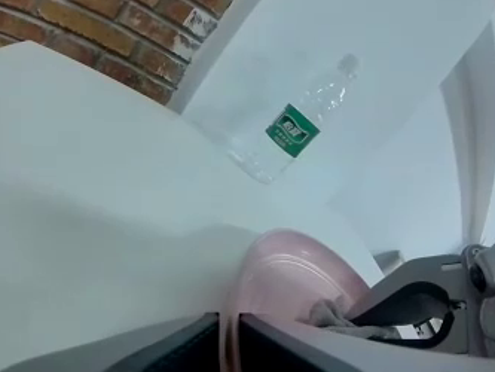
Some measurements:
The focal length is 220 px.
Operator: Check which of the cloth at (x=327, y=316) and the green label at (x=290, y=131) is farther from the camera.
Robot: The green label is farther.
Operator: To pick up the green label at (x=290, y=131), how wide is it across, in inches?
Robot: Approximately 2 inches.
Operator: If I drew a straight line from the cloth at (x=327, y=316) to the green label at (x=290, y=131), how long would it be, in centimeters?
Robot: Estimated: 24 centimeters.
